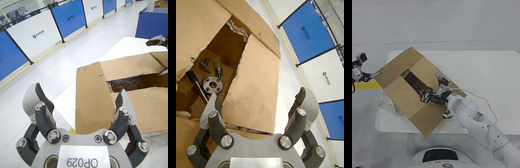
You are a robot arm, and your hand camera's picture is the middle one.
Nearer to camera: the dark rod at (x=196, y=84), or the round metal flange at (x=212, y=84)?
the dark rod
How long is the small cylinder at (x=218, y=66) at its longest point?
0.067 meters
